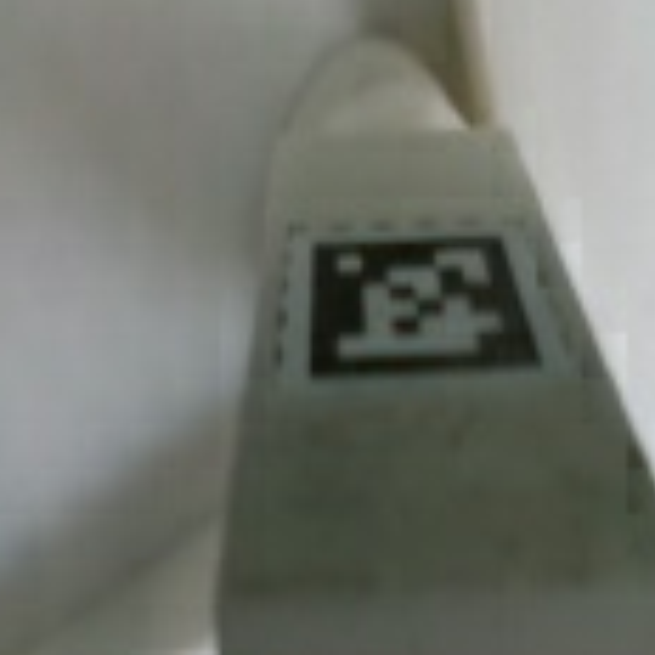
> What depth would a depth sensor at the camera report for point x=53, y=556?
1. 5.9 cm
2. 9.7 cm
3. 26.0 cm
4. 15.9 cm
4.
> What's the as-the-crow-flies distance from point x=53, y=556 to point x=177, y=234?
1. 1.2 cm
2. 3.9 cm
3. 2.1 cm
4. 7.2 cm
2.
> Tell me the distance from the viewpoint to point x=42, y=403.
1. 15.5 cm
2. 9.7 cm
1.
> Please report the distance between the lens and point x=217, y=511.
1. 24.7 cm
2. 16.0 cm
2.
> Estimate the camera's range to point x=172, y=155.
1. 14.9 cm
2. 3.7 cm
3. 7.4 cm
1.
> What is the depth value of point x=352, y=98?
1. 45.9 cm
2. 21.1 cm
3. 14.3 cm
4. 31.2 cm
3.
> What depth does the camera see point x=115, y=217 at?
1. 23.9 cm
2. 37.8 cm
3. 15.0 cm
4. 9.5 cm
3.
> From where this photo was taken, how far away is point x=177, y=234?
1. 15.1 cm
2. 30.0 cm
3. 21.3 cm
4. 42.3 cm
1.
